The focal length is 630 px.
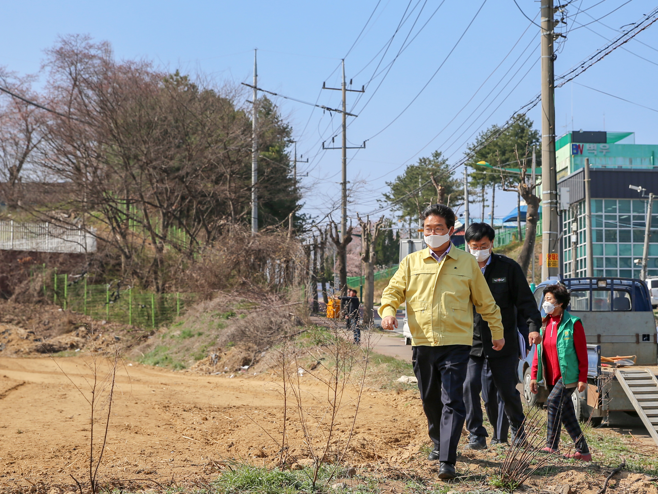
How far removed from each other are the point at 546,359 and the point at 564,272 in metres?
43.0

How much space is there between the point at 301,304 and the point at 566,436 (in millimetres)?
10832

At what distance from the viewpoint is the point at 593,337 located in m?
9.12

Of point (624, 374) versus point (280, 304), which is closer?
point (624, 374)

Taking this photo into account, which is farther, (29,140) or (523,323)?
(29,140)

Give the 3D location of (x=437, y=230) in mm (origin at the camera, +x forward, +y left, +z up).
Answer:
(4653, -795, 122)

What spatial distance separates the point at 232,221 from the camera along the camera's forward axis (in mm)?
23792

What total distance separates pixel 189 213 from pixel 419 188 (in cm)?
1040

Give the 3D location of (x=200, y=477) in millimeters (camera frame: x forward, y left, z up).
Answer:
(4725, 959, -1722)

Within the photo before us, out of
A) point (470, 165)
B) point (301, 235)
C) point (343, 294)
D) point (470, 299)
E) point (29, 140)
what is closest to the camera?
point (470, 299)

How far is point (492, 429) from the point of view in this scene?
7.00 m

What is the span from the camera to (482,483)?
14.2ft

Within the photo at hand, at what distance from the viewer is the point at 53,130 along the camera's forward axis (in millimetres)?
24954

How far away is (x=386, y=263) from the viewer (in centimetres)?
7504

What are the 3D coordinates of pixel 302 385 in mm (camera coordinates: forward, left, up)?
(12255, 520, -2680)

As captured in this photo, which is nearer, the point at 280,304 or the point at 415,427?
the point at 415,427

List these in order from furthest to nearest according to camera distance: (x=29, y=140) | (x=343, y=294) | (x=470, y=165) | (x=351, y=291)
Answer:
(x=470, y=165)
(x=29, y=140)
(x=351, y=291)
(x=343, y=294)

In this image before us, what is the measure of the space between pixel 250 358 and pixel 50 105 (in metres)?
17.0

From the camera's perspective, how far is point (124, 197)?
81.3 ft

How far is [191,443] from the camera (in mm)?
6839

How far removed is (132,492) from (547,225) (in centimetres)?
1027

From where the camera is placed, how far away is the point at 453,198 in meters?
47.4

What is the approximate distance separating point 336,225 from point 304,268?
5.81 metres
